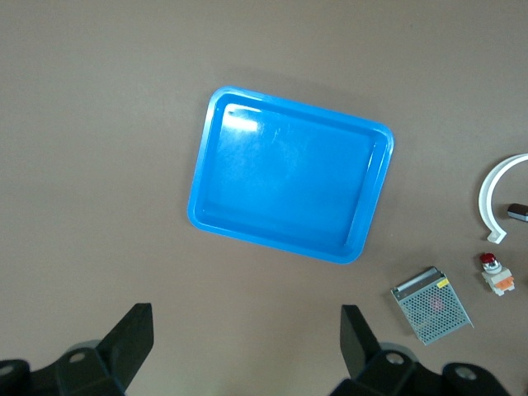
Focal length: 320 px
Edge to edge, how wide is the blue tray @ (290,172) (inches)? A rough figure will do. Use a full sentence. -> In reality, the blue tray @ (290,172) is 13in wide.
